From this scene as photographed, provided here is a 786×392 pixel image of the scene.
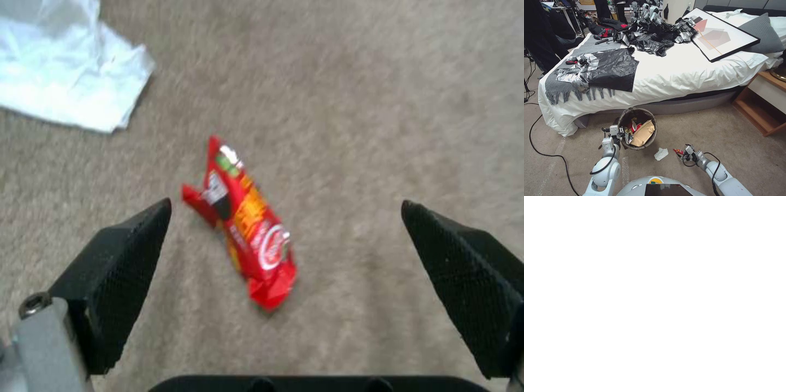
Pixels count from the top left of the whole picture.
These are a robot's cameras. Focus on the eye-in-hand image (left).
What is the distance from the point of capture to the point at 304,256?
6.47 inches

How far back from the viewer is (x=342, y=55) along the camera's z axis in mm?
212

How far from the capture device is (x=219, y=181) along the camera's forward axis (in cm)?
14.8

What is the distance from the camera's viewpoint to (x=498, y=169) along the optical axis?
0.20 meters

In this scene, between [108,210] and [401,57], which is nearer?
[108,210]

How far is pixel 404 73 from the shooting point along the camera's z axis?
0.706 feet

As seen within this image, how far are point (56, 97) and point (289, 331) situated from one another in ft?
0.59

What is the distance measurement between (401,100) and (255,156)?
121mm

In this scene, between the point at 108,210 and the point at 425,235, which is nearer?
the point at 425,235

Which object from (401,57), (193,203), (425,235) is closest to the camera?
(425,235)

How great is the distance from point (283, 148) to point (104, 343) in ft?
0.44

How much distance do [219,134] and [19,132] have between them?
123mm

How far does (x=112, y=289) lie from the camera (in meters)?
0.08

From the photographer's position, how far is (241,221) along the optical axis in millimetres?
144

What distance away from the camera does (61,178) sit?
0.16 m

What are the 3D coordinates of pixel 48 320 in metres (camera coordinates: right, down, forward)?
(-0.051, 0.022, 0.063)

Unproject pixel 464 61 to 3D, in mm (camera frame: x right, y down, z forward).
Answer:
(174, -87, 228)
